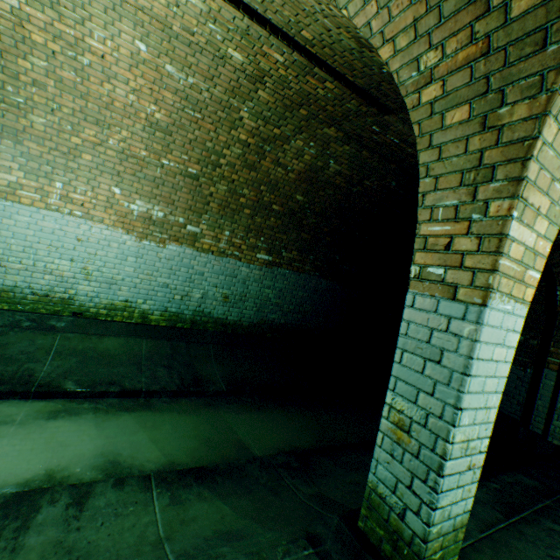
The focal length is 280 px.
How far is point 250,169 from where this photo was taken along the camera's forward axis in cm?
537

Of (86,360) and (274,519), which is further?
(86,360)

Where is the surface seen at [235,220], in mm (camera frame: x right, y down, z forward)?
(-917, -1243, 5809)

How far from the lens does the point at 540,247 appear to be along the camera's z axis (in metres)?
1.58

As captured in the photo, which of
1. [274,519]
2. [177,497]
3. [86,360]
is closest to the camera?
[274,519]

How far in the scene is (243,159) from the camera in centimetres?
521

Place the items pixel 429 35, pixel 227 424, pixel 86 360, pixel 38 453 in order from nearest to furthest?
pixel 429 35, pixel 38 453, pixel 227 424, pixel 86 360

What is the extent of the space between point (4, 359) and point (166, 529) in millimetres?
3554

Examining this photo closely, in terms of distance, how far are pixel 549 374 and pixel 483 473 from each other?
2586 millimetres

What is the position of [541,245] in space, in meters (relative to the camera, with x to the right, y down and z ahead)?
(1.47, -0.20, 1.58)

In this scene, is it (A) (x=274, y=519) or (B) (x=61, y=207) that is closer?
(A) (x=274, y=519)

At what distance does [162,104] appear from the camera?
4.30m

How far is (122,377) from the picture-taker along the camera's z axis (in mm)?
4242

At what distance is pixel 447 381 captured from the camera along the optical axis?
5.02 feet

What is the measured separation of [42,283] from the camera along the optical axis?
14.9 ft

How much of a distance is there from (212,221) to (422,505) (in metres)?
5.19

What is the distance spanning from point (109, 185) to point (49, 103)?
1242 millimetres

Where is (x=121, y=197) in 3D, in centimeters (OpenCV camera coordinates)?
(-274, -143, 483)

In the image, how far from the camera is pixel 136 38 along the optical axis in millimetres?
3555

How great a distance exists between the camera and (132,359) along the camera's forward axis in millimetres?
4723

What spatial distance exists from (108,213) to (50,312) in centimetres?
190

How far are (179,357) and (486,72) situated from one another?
211 inches

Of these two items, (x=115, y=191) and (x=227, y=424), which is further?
(x=115, y=191)
